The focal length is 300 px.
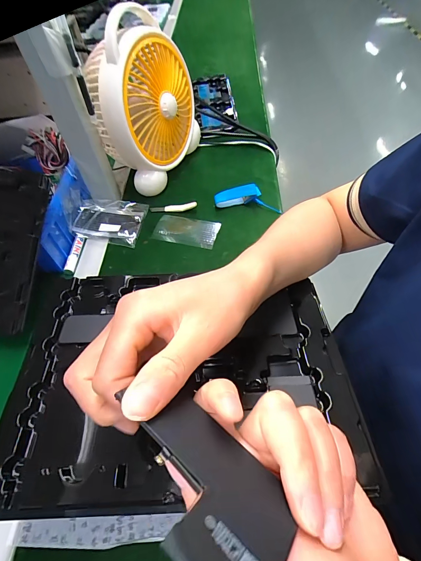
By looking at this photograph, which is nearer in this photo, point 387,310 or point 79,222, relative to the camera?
point 387,310

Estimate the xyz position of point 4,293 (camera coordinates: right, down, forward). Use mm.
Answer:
(-271, 17, 395)

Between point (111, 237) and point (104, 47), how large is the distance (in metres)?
0.27

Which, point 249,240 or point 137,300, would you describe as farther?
point 249,240

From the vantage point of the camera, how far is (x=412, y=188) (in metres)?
0.26

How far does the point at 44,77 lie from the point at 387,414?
528 millimetres

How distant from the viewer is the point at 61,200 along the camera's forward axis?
1.516 feet

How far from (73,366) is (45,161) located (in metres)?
0.46

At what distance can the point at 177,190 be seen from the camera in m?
0.56

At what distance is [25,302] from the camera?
39.3cm

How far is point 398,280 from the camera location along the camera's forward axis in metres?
0.27

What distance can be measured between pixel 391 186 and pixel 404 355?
15.0 centimetres

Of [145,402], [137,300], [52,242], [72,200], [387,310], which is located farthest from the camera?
[72,200]

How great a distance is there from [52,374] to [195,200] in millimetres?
363

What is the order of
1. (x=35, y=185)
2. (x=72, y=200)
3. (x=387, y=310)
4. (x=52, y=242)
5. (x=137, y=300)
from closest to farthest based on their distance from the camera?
(x=137, y=300) < (x=387, y=310) < (x=35, y=185) < (x=52, y=242) < (x=72, y=200)

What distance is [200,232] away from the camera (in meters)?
0.51

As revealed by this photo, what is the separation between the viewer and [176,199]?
545 mm

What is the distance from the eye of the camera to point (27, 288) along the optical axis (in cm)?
39.3

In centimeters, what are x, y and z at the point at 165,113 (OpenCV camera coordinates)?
(-7.5, -27.6, 49.2)

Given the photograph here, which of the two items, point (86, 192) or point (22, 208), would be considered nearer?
point (22, 208)

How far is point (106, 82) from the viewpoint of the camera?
0.43 m

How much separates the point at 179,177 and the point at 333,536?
557mm

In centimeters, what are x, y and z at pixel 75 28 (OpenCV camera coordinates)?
(-25.9, -48.6, 57.6)
